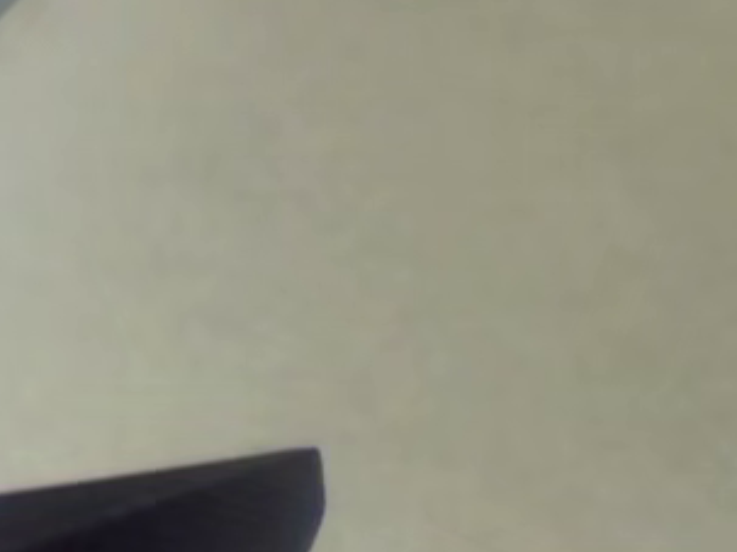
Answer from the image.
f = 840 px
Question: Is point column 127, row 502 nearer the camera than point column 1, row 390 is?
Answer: yes

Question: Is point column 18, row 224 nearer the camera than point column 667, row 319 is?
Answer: no

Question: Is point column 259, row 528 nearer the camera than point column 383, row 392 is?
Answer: yes

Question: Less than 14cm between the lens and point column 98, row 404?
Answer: no

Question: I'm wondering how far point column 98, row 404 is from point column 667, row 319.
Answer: about 18.0cm

